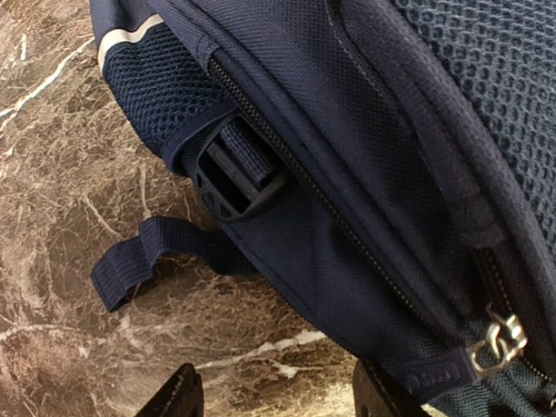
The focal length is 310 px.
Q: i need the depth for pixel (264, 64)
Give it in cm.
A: It's roughly 7.3 centimeters from the lens.
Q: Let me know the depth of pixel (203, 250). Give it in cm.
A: The camera is 12.5 centimeters from pixel (203, 250).
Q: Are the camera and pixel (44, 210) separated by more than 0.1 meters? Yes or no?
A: Yes.
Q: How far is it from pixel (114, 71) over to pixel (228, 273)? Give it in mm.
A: It comes to 105 millimeters.
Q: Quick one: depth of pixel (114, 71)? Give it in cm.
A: Its depth is about 11.8 centimeters.
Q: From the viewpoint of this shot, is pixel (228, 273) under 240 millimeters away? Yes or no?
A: Yes.
